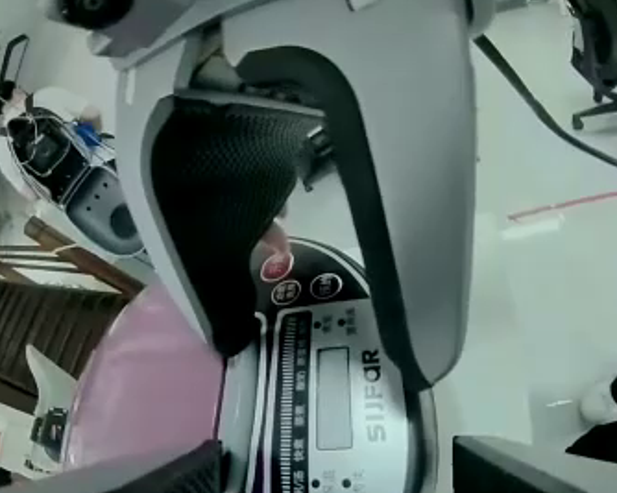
(1) Please report the distance between the lens and the point at [542, 290]. Reply in plain English.
Solution: About 0.869 m.
(2) 0.07 m: is the point at [180, 78] farther than that from the camera? (yes/no)
Solution: yes
(3) the depth at the point at [263, 261]? Reply in plain English.
Solution: Around 0.162 m.
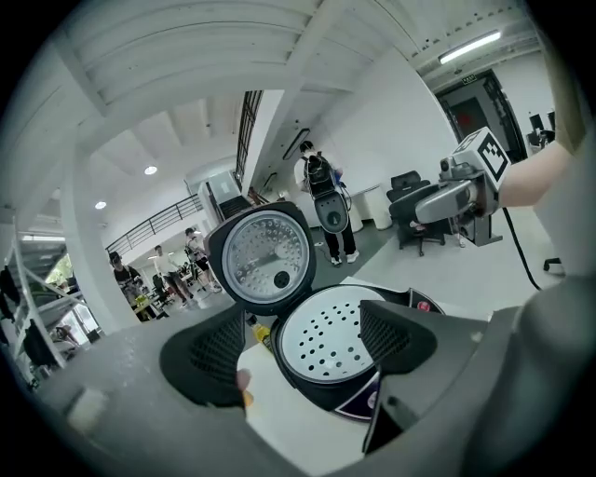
(4) Please report the distance between the lens and the point at [347, 165]. Reply in plain English.
Solution: About 2.607 m.
(5) 2 m: is the point at [291, 126] farther than that from the camera? (yes/no)
Solution: yes
(6) the depth at the point at [329, 282]? Reply in plain English.
Solution: Around 1.608 m.
